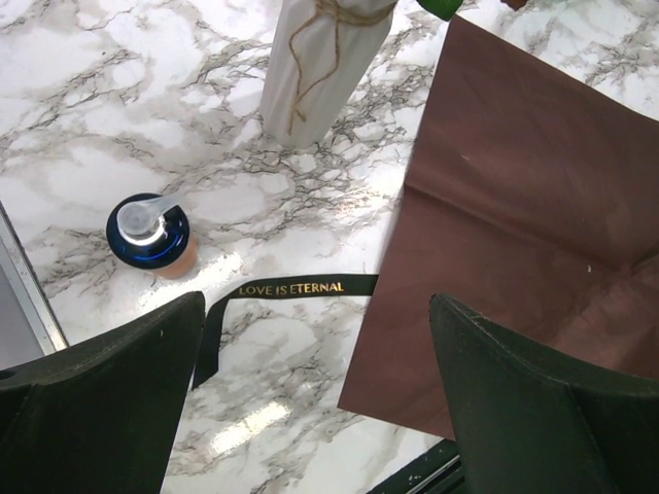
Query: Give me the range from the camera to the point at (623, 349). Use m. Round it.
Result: 0.54 m.
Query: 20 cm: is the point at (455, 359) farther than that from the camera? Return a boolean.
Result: False
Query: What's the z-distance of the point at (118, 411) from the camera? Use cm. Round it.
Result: 9 cm.
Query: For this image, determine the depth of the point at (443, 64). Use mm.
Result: 531 mm.
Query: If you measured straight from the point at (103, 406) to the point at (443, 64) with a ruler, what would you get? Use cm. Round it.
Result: 56 cm.
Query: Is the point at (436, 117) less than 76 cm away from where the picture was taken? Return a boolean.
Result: True
